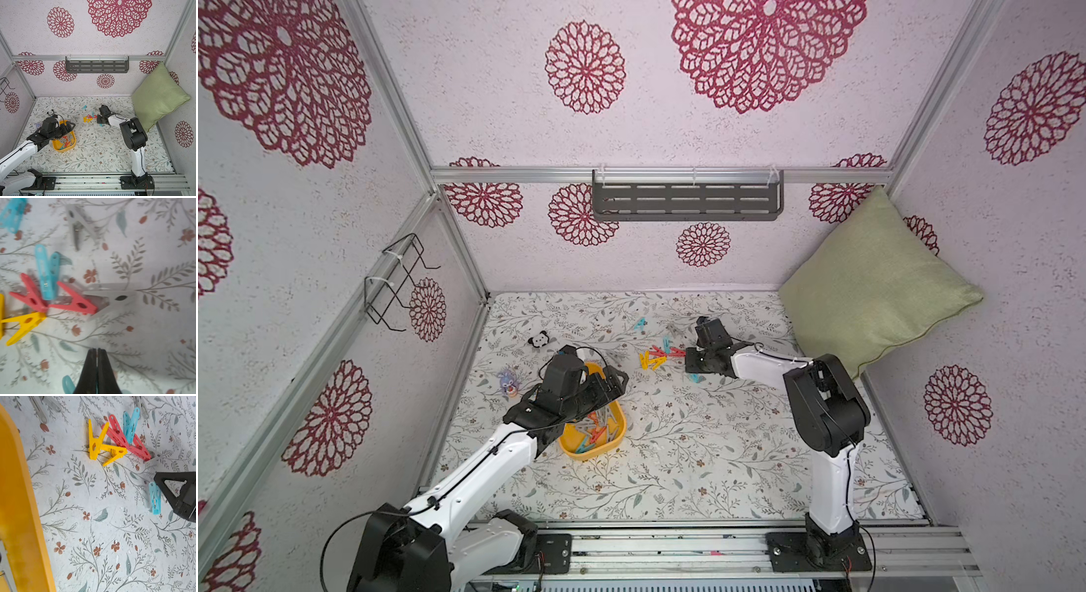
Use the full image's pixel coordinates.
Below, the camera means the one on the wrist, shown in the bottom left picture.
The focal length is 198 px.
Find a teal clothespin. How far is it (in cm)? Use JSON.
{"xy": [154, 497], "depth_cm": 38.5}
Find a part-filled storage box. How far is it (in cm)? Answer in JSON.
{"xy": [5, 497], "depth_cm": 18.5}
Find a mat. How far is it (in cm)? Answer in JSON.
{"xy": [130, 571], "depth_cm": 32.4}
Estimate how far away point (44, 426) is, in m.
0.249
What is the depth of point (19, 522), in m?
0.177
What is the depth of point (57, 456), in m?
0.257
